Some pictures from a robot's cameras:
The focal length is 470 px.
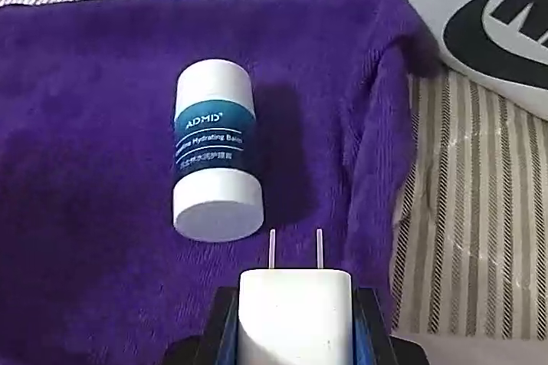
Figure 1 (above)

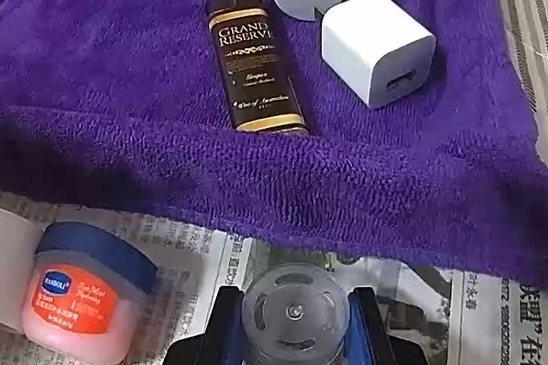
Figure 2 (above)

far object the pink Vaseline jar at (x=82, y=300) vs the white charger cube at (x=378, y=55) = the white charger cube
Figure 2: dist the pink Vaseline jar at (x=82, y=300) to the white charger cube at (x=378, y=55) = 10.9 centimetres
